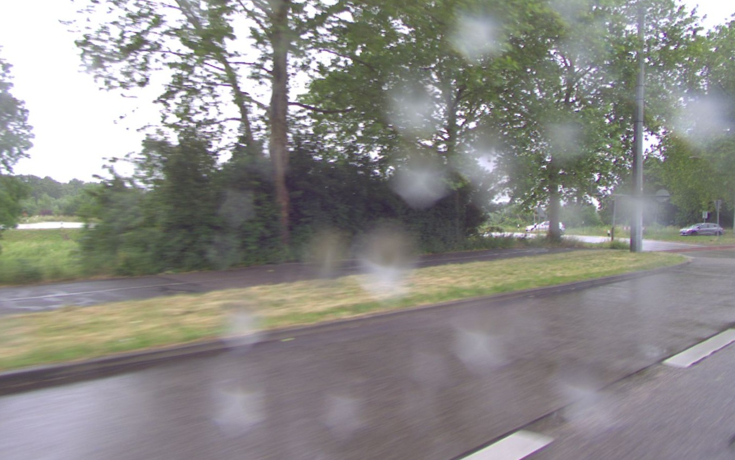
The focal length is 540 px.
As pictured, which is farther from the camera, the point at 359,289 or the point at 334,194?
the point at 334,194

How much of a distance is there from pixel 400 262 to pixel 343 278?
19.7 feet

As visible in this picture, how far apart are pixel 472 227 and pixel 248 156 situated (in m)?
22.2

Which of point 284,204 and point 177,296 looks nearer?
point 177,296

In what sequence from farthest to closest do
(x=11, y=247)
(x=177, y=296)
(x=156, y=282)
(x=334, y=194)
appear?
(x=11, y=247), (x=334, y=194), (x=156, y=282), (x=177, y=296)

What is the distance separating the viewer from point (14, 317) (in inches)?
274

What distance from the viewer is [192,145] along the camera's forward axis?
14.4 m

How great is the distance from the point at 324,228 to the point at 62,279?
872cm

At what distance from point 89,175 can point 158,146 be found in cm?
630

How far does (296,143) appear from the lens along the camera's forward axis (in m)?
17.7

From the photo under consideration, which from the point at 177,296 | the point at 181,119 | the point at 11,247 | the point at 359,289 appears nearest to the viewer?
the point at 177,296

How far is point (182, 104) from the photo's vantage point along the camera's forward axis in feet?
68.7

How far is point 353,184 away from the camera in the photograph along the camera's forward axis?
64.8 feet

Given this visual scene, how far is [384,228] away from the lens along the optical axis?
67.1ft

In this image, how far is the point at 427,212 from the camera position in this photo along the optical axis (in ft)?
76.4

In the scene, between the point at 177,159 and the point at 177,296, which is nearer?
the point at 177,296

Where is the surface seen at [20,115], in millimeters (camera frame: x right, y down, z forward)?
(-27524, -8675, 40109)

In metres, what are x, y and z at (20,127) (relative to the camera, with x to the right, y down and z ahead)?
(-26.79, -7.57, 39.05)

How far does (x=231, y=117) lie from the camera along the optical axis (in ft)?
71.1

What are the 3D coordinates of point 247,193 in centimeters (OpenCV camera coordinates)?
(-363, -106, 1597)

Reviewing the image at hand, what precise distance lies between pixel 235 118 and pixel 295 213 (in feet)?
11.9

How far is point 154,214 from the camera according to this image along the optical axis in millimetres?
14834

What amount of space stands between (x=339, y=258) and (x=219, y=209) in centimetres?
471
